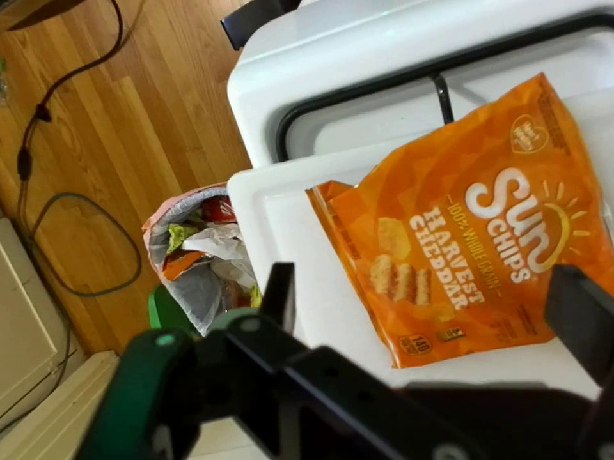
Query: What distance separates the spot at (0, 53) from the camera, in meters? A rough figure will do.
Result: That's 1.35 meters.
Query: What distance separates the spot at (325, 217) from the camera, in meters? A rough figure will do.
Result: That's 0.28 meters.
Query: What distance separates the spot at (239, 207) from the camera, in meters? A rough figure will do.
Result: That's 0.30 meters.
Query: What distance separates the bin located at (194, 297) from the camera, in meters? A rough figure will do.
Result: That's 0.90 meters.
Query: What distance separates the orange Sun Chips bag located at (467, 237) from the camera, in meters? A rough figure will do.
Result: That's 0.25 meters.
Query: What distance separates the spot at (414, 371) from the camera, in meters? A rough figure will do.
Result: That's 0.32 meters.
